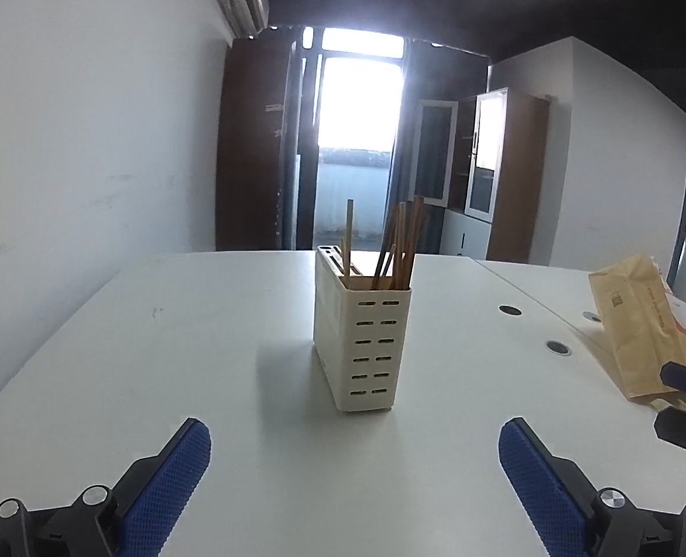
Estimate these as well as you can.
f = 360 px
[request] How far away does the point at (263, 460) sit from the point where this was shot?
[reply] 32.2 cm.
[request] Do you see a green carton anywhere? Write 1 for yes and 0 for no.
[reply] 0
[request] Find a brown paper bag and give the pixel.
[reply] (641, 329)
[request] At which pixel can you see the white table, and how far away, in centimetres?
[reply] (208, 358), 50.4 cm
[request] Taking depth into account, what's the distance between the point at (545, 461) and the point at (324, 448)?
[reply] 31.1 cm.
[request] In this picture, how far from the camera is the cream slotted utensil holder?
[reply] 37.8 cm.
